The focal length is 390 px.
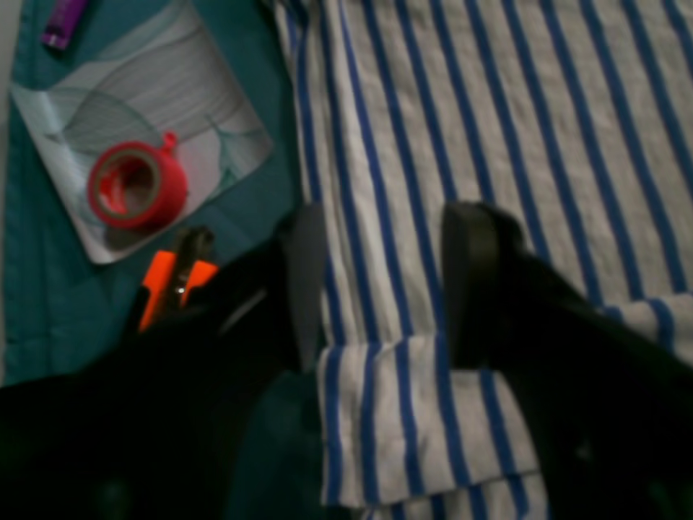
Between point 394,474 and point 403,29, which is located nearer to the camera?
point 394,474

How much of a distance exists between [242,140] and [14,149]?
0.506 ft

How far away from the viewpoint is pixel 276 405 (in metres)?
0.20

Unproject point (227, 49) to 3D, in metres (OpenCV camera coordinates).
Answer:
(-0.067, -0.121, 0.236)

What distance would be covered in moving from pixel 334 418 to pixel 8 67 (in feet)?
1.02

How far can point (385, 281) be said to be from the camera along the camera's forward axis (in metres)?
0.18

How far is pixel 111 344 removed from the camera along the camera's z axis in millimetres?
229

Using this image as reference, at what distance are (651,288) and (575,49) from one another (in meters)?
0.12

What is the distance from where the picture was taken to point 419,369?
0.17 m

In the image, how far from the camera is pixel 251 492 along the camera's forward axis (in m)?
0.20

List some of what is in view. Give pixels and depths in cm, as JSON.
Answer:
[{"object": "red tape roll", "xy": [135, 185], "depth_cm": 23.9}, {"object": "purple lighter", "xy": [63, 22], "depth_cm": 25.7}]

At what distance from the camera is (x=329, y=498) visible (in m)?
0.16

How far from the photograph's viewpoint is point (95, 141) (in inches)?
9.85

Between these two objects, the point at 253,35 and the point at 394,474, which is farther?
the point at 253,35

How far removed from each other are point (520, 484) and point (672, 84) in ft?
0.63

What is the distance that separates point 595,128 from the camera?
0.564ft

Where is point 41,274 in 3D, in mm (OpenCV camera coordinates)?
(-174, 9, 248)

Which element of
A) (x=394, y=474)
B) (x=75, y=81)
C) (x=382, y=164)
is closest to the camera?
(x=394, y=474)
